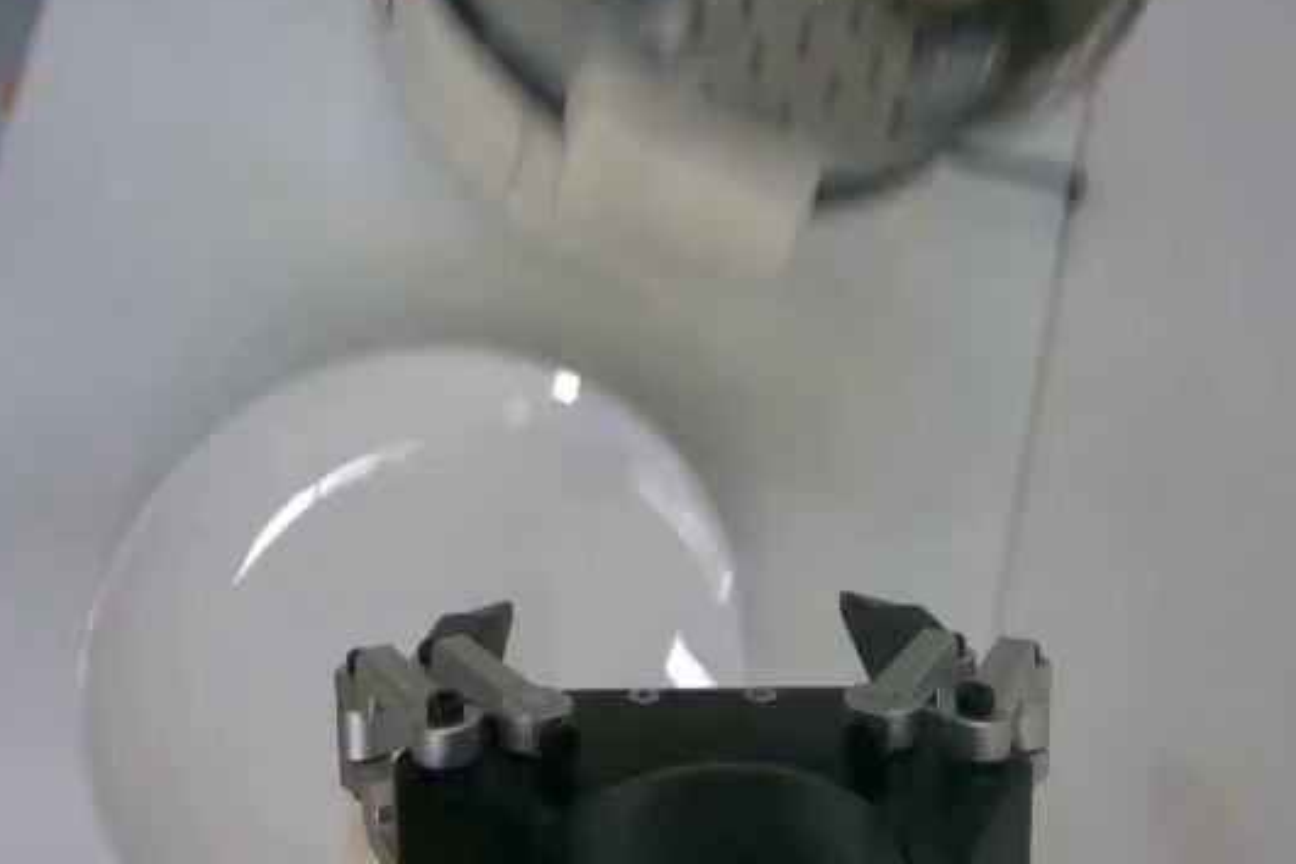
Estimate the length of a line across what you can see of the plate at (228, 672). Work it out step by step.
Actual size ≈ 29.5 cm
Opposite edges: (89, 737), (675, 454)
Size in the image = √((675 - 89)² + (737 - 454)²) = 651 px
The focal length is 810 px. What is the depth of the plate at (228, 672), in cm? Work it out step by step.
Distance = focal length · actual size / size in the image = 810 · 29.5 / 651 = 36.7 cm
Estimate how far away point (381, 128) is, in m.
0.40
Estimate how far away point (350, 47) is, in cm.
39.7
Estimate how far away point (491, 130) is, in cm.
31.1
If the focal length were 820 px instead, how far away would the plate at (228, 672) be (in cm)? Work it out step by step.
Distance = focal length · actual size / size in the image = 820 · 29.5 / 651 = 37.2 cm
